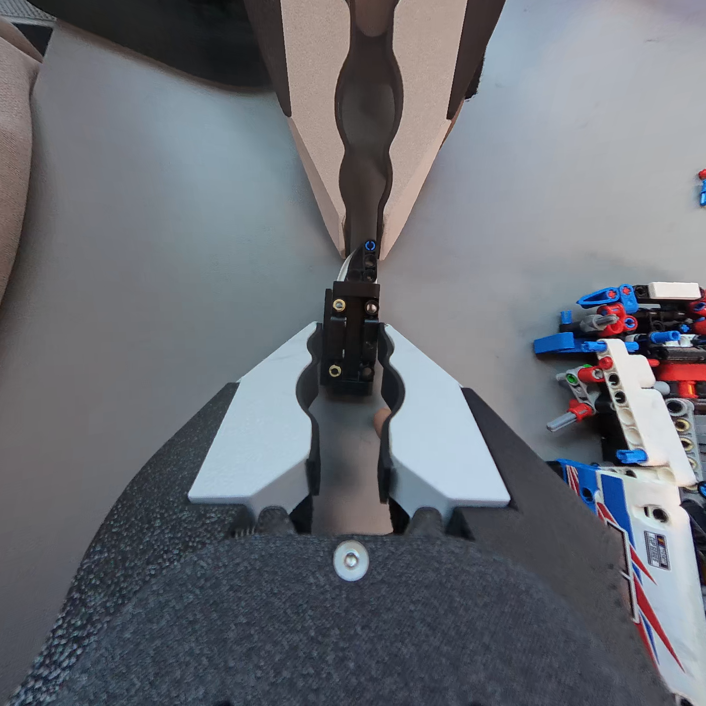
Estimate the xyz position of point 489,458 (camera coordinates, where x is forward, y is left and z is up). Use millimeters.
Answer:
(71, -33, -25)

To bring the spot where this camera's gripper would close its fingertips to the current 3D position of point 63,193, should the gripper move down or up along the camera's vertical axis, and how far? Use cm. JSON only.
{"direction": "up", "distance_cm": 7.1}

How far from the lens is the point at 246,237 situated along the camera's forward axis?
0.163 metres

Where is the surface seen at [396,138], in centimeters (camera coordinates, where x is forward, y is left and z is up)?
(12.4, -1.8, 9.0)

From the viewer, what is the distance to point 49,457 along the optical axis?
141mm

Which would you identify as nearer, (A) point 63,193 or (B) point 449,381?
(B) point 449,381

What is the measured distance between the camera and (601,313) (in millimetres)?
153

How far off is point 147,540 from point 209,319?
4.70 inches

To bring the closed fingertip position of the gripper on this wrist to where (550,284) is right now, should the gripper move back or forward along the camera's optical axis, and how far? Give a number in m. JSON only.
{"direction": "forward", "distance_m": 0.020}

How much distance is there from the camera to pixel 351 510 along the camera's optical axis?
14.8 cm

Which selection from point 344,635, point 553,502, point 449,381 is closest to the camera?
point 344,635

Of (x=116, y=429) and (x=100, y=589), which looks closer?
(x=100, y=589)

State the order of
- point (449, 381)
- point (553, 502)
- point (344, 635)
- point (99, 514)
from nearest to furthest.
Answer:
point (344, 635) → point (553, 502) → point (449, 381) → point (99, 514)

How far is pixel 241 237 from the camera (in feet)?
0.536

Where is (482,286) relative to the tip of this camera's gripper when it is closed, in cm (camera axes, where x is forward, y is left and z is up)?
(1.7, -7.4, 2.4)

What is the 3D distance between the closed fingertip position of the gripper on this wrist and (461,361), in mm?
63

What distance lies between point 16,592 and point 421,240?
0.259m

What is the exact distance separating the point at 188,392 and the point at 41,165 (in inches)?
5.84

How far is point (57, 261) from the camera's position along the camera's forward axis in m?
0.154

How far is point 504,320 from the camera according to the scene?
0.551 ft

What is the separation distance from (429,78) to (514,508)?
0.484ft

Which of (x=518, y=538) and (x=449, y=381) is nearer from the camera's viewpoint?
(x=518, y=538)

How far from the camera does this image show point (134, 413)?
0.482 ft

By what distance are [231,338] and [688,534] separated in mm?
207

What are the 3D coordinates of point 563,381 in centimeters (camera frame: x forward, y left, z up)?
(16.5, -11.7, -1.6)

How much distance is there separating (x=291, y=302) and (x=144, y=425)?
95 millimetres

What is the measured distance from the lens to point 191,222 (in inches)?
6.39
